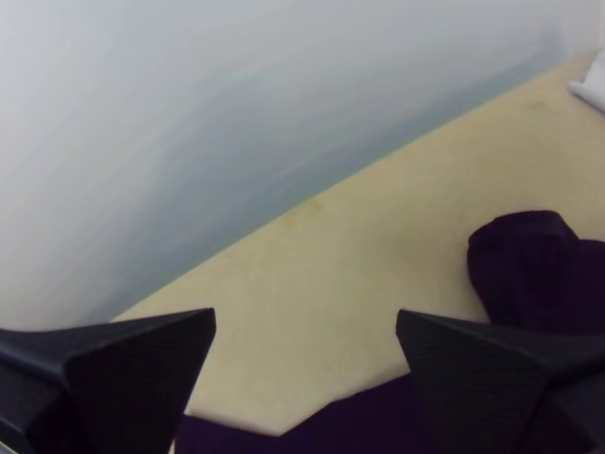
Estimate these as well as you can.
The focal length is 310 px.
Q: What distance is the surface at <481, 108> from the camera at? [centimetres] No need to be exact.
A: Somewhere near 31 cm.
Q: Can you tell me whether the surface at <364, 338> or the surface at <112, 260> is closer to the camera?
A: The surface at <364, 338> is nearer.
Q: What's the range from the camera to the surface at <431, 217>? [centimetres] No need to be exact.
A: Approximately 26 cm.
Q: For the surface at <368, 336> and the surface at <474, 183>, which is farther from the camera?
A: The surface at <474, 183> is further away.
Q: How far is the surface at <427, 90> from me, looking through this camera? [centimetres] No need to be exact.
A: The depth is 42 cm.
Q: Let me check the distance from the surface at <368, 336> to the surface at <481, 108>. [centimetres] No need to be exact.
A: About 29 cm, straight-line.
